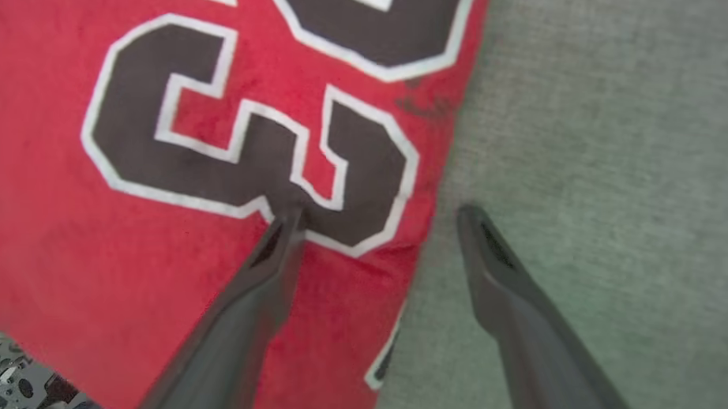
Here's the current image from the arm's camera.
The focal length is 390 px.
<question>At what distance from the camera does the surface at x=309, y=347 appear? I need it in cm. Tell me briefly.</question>
<answer>11.3 cm from the camera.</answer>
<question>Judging by depth only, is the surface at x=438, y=343 nearer to the viewer than the surface at x=380, y=65? Reply YES or NO.</question>
<answer>NO</answer>
<question>How far into the scene is the surface at x=666, y=384, counting from the camera? I need it in cm. Tell me briefly.</question>
<answer>9.8 cm or so.</answer>
